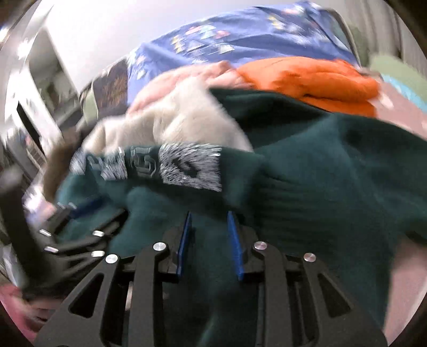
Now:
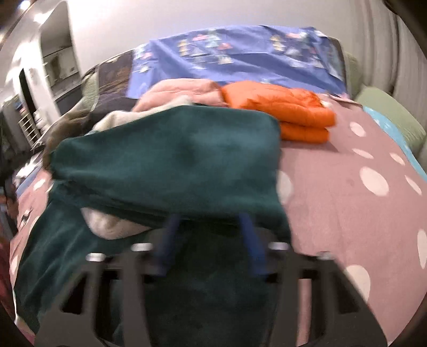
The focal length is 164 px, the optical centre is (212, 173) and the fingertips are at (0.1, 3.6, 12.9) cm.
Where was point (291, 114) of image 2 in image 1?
[337, 85]
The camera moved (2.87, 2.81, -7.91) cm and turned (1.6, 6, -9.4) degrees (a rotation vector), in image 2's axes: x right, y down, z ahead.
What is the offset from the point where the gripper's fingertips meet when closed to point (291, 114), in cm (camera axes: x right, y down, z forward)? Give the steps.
In image 1: (337, 85)
Lens distortion: too large to triangulate
Estimated depth ≈ 25.7 cm
Right of the camera ≈ 14.4 cm
Down from the camera ≈ -10.8 cm
From the fingertips = (right, down, depth) − fingertips = (14.4, -10.8, 25.7) − (0.1, 3.6, 12.9) = (14.3, -14.4, 12.8) cm
Between the fingers? no
